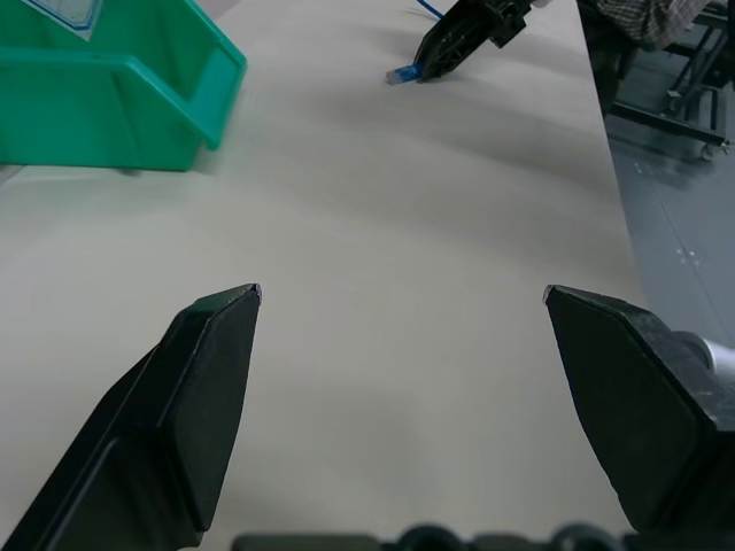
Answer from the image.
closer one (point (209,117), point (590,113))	point (209,117)
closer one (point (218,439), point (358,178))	point (218,439)
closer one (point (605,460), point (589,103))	point (605,460)
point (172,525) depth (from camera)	7 cm
